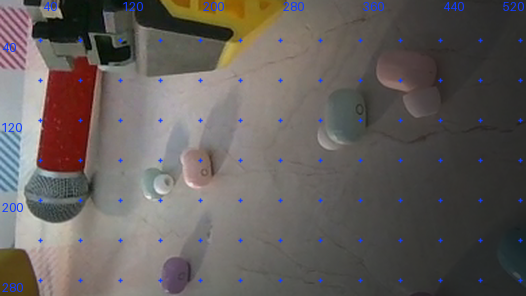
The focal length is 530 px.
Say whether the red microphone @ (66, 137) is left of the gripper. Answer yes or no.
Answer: Yes.
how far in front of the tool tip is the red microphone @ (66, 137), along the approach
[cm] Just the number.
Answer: 29.8
